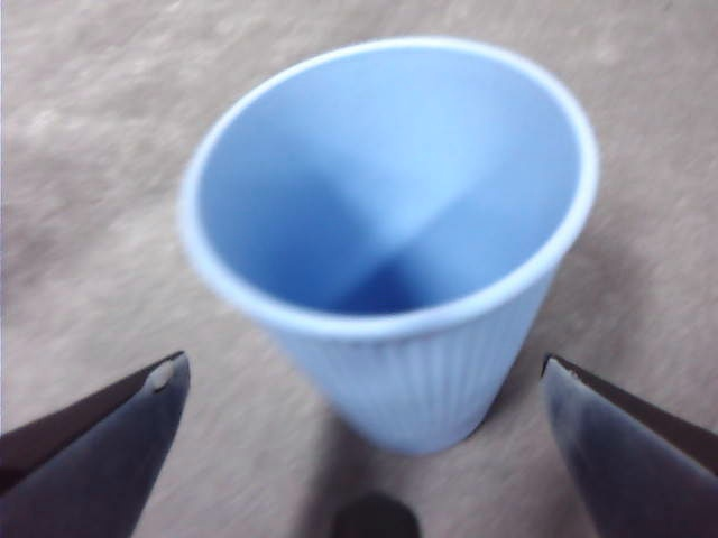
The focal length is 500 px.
> Give me the in-plane correction for aiming the gripper at the cup. Answer in a sentence.
The move is 0.007 m to the right and 0.033 m up.
> Is the cup still farther away than 0.07 m along the line the tool tip is pointing?
No
